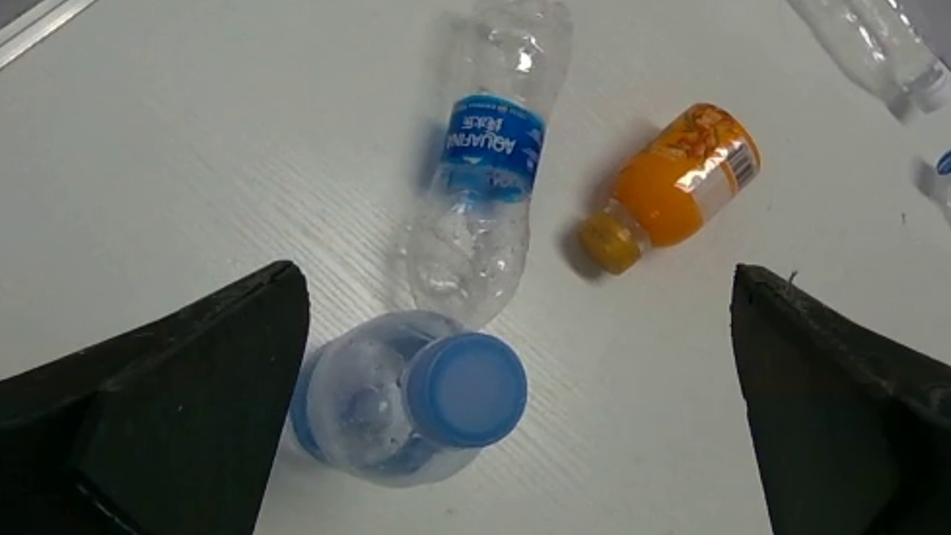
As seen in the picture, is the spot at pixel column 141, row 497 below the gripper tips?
Yes.

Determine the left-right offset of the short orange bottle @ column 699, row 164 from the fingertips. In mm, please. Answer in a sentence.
Compared with the fingertips, the short orange bottle @ column 699, row 164 sits off to the side by 98mm to the right.

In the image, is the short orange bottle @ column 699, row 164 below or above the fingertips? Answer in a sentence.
The short orange bottle @ column 699, row 164 appears above the fingertips in the image.

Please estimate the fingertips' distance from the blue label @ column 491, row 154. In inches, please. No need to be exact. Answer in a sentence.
The distance separating the blue label @ column 491, row 154 from the fingertips is 11in.

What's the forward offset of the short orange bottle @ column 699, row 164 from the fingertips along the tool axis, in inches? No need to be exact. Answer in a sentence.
Looking down the gripper's axis, the fingertips are behind the short orange bottle @ column 699, row 164 by 9in.

